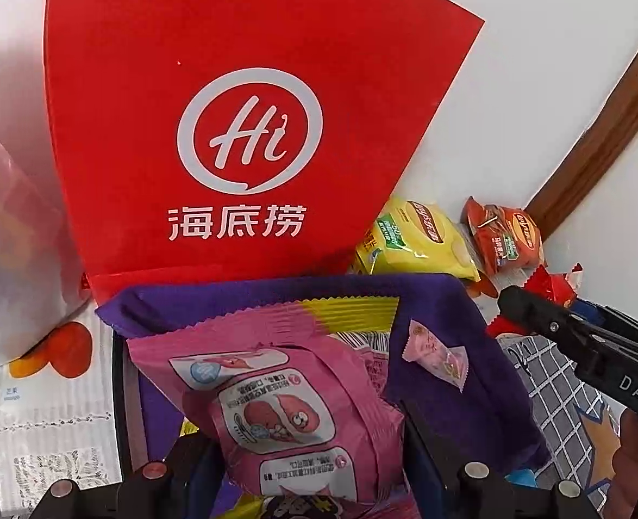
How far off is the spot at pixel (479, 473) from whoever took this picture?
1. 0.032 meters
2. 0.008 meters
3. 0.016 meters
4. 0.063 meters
4

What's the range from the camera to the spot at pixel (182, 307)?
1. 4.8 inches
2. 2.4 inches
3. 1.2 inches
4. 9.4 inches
4

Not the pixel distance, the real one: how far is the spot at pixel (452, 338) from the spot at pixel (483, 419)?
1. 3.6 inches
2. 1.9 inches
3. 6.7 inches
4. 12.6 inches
1

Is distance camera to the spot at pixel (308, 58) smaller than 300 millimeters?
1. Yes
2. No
1

